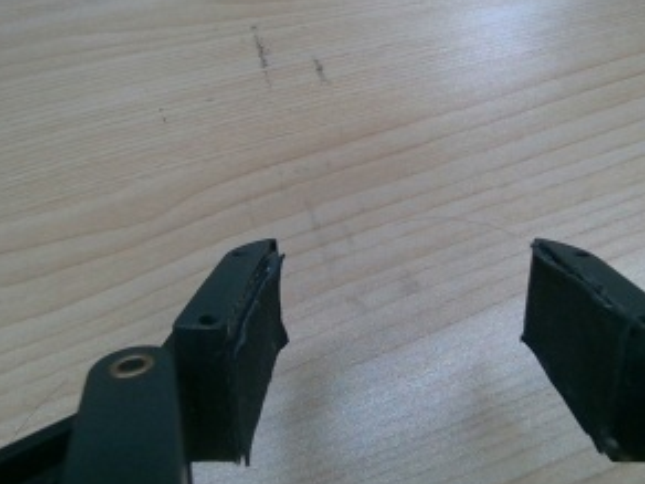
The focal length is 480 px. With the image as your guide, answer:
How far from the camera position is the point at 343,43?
7.85 inches

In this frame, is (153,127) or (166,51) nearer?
(153,127)

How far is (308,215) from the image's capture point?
0.156 m

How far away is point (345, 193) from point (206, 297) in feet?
0.292

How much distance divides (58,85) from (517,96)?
0.601 ft

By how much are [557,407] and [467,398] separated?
0.075 feet

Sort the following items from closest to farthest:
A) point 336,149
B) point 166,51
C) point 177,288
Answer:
point 177,288
point 336,149
point 166,51

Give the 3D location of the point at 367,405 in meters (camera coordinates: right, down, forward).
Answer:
(0.012, 0.042, 0.123)

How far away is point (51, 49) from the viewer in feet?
0.704

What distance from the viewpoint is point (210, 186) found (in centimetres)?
16.6

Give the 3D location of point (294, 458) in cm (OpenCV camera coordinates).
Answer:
(-0.7, 5.4, 11.8)

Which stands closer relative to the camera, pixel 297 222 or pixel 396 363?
pixel 396 363

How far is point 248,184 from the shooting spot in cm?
16.5

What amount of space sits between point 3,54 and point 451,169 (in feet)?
0.654

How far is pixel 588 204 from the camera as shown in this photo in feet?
0.485

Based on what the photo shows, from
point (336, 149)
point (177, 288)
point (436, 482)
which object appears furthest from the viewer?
point (336, 149)

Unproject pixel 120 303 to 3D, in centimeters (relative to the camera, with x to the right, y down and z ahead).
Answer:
(-6.0, 1.9, 14.6)

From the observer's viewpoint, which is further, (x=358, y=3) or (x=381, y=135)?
(x=358, y=3)

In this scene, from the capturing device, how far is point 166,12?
0.727 ft

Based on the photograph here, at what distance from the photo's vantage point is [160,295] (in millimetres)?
147

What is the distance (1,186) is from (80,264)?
0.165 ft

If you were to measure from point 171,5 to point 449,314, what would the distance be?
19.0 cm

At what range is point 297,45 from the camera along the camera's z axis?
0.201m
